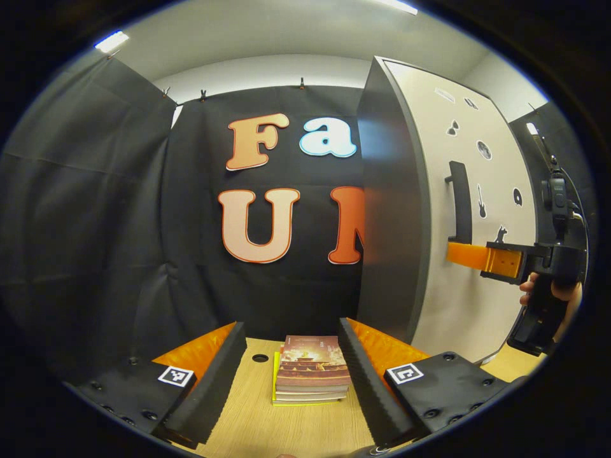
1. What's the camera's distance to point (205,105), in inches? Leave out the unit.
32
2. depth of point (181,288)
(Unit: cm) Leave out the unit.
75
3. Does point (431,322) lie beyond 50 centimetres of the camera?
no
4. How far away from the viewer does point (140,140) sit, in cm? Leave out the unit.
61
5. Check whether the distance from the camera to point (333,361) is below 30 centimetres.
no
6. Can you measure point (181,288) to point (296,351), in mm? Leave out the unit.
588
